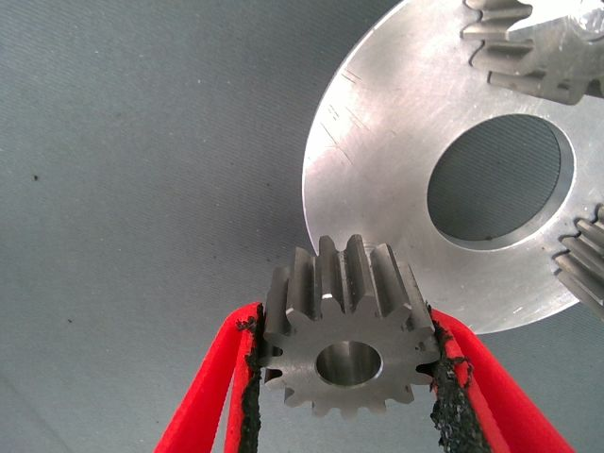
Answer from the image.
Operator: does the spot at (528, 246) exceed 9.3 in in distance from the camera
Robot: No
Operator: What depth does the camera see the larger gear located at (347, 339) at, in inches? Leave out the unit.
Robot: 3.2
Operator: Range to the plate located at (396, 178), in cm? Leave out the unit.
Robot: 12.8
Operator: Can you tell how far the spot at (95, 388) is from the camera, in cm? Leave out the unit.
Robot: 18.6
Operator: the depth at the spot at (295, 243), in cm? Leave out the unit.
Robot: 14.5
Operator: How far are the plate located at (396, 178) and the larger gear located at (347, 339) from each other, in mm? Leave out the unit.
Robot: 67
